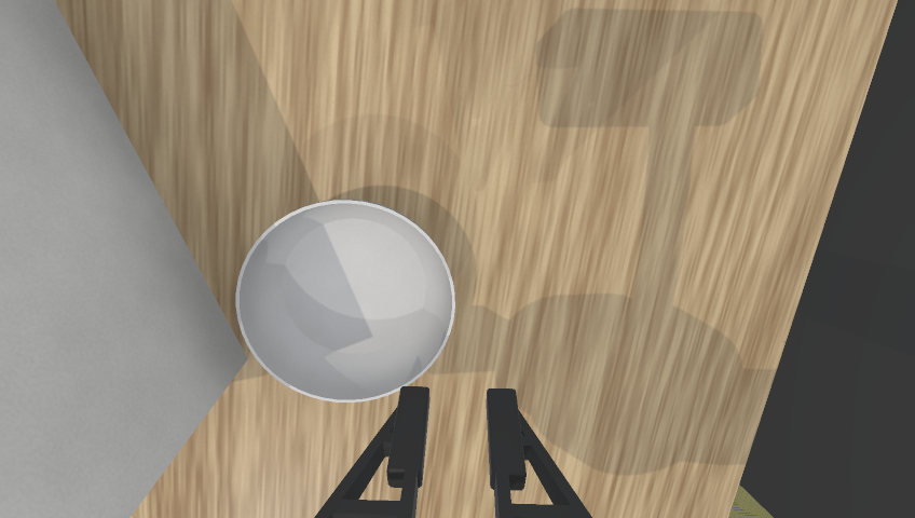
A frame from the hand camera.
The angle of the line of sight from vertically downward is 16 degrees.
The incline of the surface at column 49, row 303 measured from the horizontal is 90 degrees.
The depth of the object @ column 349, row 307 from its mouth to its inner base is 0.8 in.
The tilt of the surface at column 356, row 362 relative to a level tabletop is 50 degrees.
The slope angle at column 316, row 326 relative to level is 0 degrees.
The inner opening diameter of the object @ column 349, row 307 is 2.7 in.
